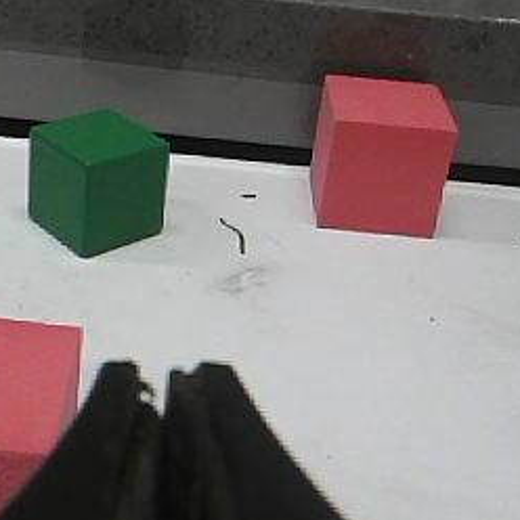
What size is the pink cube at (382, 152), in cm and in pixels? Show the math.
True size ≈ 8.0 cm
Edges: (374, 232), (391, 80)
Apparent size = √((391 - 374)² + (232 - 80)²) = 153 px
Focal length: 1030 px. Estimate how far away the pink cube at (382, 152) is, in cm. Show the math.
Depth = focal length · true size / apparent size = 1030 · 8.0 / 153 = 53.9 cm
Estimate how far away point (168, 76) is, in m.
0.566
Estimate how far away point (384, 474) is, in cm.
36.7
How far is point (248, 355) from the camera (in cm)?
42.1
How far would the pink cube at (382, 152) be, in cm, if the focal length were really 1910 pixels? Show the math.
Depth = focal length · true size / apparent size = 1910 · 8.0 / 153 = 99.9 cm
